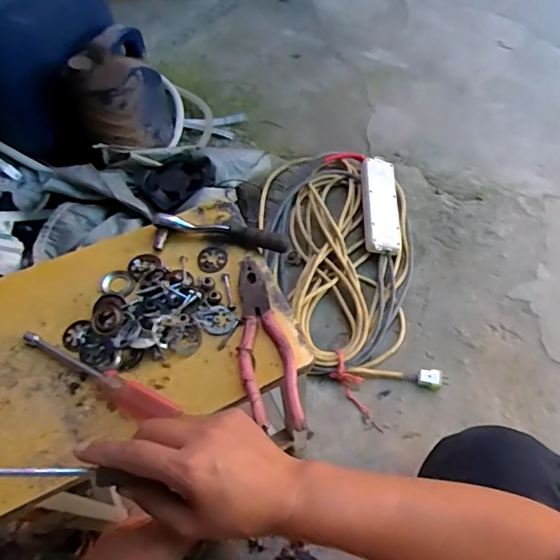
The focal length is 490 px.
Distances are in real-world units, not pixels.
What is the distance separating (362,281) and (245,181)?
1.087ft

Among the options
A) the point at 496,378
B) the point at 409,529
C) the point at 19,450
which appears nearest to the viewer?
the point at 409,529

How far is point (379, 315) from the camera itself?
3.218 ft

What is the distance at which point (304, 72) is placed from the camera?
140.1cm

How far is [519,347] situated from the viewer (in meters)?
0.943

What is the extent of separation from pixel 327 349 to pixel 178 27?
998 millimetres

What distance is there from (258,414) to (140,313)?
0.531ft

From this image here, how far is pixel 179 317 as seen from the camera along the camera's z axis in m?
0.520

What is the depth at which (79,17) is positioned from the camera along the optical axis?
3.075ft

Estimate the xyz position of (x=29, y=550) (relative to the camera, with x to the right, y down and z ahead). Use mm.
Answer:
(-330, 366, 716)

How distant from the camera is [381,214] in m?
1.054

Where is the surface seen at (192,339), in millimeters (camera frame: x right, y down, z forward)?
(-85, 61, 515)

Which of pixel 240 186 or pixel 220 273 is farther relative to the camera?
pixel 240 186

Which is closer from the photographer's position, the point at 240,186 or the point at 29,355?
the point at 29,355

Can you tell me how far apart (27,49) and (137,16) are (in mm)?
535

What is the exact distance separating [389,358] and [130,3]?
3.779 ft

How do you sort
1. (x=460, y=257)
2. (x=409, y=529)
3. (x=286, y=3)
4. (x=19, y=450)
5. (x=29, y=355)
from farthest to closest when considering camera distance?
(x=286, y=3)
(x=460, y=257)
(x=29, y=355)
(x=19, y=450)
(x=409, y=529)

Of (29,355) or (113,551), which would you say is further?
(29,355)

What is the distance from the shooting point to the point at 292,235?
1.082 m

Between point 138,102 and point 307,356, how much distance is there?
2.419ft

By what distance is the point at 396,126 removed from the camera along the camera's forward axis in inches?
50.66

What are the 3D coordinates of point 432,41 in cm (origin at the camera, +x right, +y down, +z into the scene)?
(46.8, -72.4, 147.2)

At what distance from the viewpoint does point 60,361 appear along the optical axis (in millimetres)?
508
